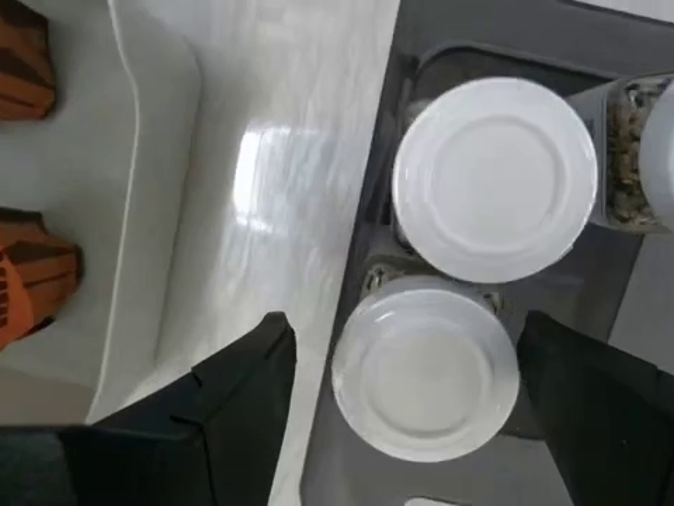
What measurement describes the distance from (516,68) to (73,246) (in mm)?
215

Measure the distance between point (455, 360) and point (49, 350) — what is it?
0.219 m

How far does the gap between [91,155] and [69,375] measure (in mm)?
112

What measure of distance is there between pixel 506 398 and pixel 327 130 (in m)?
0.141

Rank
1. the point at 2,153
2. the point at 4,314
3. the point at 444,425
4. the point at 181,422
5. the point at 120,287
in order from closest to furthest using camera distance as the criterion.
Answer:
the point at 181,422 < the point at 444,425 < the point at 120,287 < the point at 4,314 < the point at 2,153

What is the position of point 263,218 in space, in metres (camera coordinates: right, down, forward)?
(-0.034, -0.016, 0.214)

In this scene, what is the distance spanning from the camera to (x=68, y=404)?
222 mm

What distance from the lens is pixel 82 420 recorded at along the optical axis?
0.700 ft

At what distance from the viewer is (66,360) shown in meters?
0.235

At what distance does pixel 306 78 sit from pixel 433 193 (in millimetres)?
126

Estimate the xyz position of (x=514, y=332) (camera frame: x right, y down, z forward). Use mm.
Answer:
(86, 38, 213)

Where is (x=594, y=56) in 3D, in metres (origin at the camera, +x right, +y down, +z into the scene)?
(0.109, -0.083, 0.186)

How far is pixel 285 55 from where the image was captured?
198 millimetres

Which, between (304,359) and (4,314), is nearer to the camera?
(4,314)

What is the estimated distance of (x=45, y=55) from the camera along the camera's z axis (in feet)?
0.648

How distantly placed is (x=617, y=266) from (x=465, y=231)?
0.149 m

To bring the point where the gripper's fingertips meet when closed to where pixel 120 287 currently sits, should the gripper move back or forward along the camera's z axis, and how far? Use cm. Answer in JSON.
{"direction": "forward", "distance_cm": 5.6}

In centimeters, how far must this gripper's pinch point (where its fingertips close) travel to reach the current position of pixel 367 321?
1.2

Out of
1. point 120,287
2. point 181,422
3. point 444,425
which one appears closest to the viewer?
point 181,422

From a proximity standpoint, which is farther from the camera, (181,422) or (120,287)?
(120,287)

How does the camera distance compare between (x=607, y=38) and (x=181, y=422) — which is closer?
(x=181, y=422)

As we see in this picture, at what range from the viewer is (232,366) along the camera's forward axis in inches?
3.05

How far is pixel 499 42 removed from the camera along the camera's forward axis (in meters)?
0.188

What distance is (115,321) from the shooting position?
16.9 centimetres

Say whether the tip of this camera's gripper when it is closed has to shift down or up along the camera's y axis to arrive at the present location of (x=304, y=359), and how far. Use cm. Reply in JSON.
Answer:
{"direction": "down", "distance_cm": 3.3}

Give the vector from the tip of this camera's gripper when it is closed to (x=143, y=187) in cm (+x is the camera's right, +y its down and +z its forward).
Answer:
(-8.4, -4.3, 5.6)

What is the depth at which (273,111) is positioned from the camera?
8.02 inches
